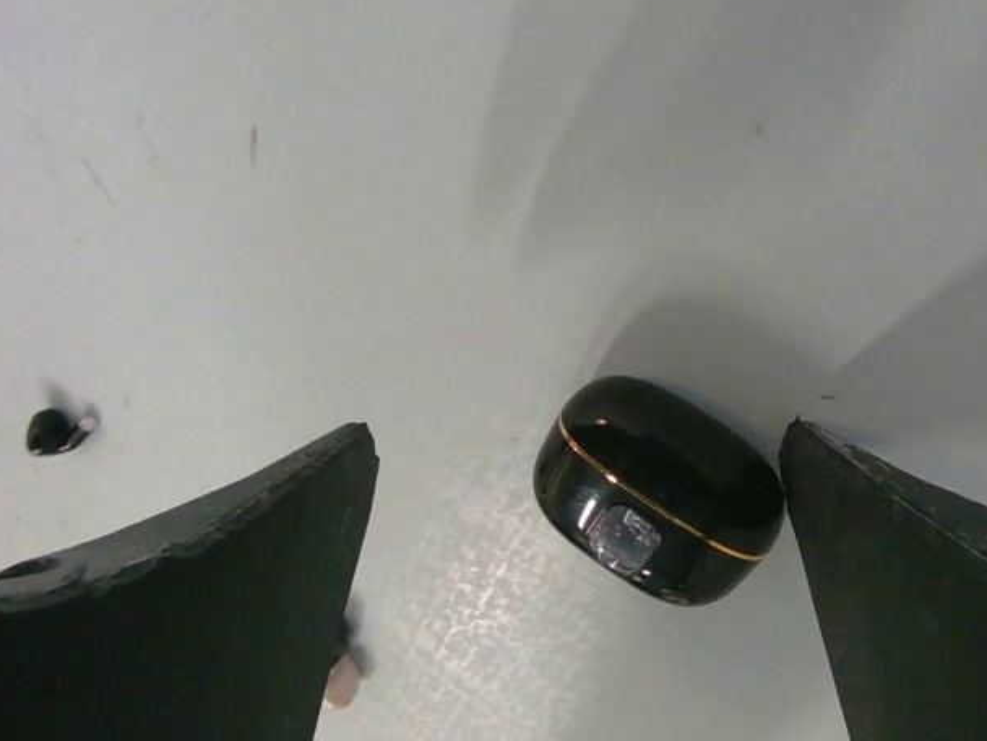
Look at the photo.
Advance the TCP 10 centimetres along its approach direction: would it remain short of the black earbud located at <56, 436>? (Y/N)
N
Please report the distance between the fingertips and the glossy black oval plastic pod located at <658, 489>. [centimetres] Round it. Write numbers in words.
two centimetres
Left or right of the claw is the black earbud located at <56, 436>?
left
